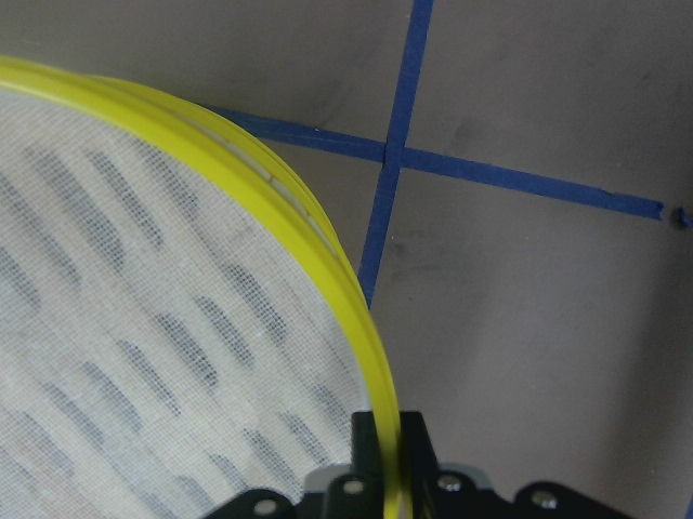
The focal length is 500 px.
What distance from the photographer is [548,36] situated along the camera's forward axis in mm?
250

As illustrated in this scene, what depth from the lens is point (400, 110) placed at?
24.8cm

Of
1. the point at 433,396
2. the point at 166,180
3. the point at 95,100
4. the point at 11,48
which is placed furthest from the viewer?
the point at 433,396

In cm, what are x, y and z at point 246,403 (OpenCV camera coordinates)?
(-3.6, 5.0, 17.0)

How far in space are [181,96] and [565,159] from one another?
196 mm

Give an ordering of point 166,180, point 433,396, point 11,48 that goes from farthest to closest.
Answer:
point 433,396 > point 11,48 > point 166,180

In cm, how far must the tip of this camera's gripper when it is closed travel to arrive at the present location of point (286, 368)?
4.1

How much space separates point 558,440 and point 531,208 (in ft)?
0.46

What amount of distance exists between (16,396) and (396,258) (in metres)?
0.17

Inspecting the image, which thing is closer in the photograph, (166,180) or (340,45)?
(166,180)

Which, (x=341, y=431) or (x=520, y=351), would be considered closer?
(x=341, y=431)

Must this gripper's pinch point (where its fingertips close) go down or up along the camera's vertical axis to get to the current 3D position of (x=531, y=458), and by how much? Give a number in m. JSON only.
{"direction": "down", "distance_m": 0.060}

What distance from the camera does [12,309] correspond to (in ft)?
0.52

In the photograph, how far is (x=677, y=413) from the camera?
0.30 meters

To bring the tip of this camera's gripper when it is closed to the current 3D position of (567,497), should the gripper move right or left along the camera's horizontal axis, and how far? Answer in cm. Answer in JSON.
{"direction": "right", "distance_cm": 3.4}

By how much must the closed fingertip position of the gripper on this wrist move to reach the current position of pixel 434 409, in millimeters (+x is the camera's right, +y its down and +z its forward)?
(35, 26, 121)

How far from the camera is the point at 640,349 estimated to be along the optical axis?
0.950ft

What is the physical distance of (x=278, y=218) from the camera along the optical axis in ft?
0.41

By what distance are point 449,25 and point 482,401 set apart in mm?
201

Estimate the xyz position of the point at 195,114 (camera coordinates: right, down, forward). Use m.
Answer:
(-0.040, -0.036, 0.128)

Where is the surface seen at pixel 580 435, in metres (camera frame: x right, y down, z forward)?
(0.135, 0.106, 0.295)

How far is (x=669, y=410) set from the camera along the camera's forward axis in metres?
0.30

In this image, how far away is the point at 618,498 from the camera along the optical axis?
0.31m

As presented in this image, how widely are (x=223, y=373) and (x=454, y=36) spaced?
0.19 meters

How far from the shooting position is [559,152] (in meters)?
0.26

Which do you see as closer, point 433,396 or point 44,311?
point 44,311

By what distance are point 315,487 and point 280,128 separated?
0.17 metres
